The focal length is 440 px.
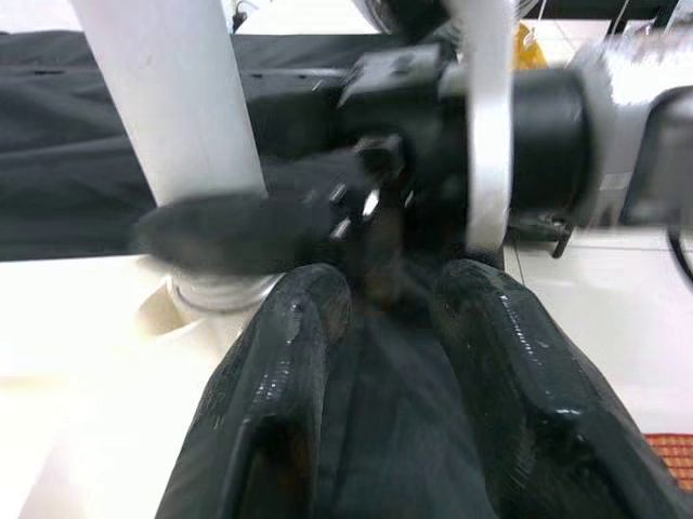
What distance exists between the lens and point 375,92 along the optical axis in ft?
0.415

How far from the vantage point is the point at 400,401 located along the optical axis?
18.2 cm

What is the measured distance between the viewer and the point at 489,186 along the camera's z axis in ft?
0.366

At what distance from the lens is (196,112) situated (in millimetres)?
108

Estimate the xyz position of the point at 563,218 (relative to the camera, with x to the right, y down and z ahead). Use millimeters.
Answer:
(65, -12, 134)

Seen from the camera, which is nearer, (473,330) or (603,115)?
(473,330)

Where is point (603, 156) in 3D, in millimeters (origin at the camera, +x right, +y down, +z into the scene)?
(67, -27, 116)

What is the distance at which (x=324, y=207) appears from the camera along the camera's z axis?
11.0 centimetres

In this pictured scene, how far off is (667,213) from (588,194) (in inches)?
0.89

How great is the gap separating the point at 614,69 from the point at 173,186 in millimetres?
119

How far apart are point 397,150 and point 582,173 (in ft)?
0.168

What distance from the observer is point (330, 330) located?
0.089 meters

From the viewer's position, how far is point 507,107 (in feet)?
0.343

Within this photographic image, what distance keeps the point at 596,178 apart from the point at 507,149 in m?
0.031

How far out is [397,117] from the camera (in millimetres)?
124

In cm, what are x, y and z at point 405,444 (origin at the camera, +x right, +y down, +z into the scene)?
(2.1, 7.2, 17.0)

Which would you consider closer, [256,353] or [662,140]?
[256,353]

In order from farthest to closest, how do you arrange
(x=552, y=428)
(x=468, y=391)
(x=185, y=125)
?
(x=185, y=125) > (x=468, y=391) > (x=552, y=428)

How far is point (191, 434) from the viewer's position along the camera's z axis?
61 mm

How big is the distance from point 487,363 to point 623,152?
81 mm

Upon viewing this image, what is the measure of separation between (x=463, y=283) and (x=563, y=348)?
2.3cm

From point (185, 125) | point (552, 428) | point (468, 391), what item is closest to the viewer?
point (552, 428)

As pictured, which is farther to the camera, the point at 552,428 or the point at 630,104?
the point at 630,104
